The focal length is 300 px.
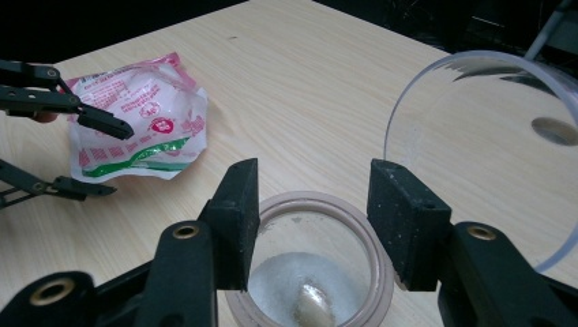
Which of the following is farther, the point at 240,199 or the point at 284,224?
the point at 284,224

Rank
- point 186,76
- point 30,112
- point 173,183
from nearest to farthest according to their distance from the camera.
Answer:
point 30,112, point 173,183, point 186,76

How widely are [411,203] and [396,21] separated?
195.3 cm

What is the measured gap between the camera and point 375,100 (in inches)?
14.81

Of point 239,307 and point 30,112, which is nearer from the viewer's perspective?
point 239,307

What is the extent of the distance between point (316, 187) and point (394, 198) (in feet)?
0.659

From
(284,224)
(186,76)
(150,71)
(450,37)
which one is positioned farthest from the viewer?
(450,37)

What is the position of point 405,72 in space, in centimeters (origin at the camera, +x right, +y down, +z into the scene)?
(16.7, -12.9, 42.2)

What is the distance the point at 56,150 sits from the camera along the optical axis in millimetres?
310

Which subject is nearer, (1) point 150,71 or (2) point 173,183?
(2) point 173,183

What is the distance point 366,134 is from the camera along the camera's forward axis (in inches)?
13.11

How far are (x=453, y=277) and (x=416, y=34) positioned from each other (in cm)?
202.3

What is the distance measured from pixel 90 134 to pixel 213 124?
121 mm

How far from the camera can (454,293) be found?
0.067 metres

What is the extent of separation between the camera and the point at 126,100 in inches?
11.66

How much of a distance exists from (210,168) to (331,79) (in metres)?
0.213

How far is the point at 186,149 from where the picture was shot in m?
0.275

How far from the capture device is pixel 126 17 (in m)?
0.971

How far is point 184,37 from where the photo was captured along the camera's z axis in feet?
1.589

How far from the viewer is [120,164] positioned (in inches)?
9.08

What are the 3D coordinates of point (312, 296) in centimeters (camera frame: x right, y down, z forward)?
(1.8, 9.6, 21.3)

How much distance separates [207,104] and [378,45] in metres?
0.291

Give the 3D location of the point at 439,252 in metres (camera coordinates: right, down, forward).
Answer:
(0.037, 0.022, 0.072)
